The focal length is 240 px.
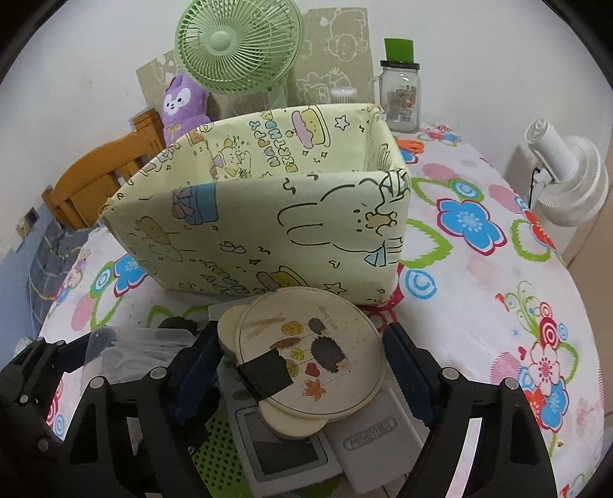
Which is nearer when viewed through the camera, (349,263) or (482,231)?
(349,263)

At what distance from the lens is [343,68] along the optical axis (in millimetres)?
395

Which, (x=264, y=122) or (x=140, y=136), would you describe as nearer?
(x=264, y=122)

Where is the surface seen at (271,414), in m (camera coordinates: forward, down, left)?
(0.077, 0.058, 0.013)

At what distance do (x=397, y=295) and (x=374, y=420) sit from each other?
0.093 meters

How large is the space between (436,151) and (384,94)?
14.7cm

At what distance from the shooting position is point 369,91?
429 mm

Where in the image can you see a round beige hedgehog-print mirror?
(310, 356)

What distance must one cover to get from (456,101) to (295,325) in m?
0.645

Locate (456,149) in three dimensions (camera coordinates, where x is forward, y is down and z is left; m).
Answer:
(0.309, -0.194, -0.261)

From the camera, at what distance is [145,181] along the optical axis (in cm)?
16.1

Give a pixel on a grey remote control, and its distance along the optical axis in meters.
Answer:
(367, 437), 0.085 meters

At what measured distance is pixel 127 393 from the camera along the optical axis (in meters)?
0.057

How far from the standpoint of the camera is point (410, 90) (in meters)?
0.301

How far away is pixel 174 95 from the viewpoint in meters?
0.384

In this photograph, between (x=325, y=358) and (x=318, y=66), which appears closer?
(x=325, y=358)

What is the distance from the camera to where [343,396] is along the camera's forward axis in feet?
0.285

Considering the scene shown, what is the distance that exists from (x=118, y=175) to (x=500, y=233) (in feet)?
3.312

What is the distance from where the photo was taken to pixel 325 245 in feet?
0.382
